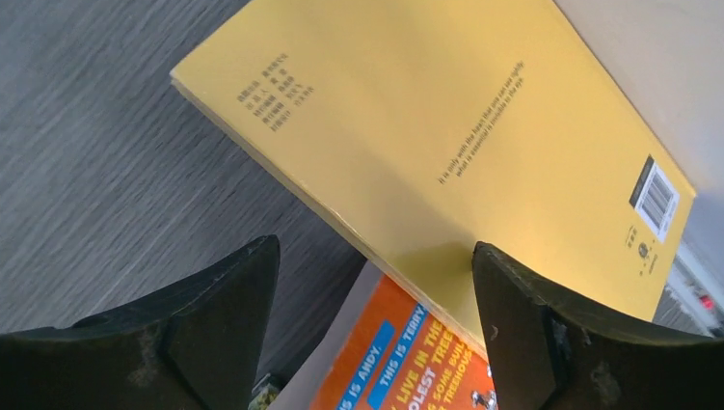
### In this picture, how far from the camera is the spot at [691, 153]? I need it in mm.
192 mm.

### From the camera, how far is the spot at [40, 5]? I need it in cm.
16 cm.

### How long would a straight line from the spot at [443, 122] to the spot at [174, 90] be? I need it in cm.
11 cm.

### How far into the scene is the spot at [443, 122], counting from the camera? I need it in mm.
153 mm.

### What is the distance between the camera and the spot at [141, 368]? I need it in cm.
7 cm.

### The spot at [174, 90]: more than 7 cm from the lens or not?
Yes.

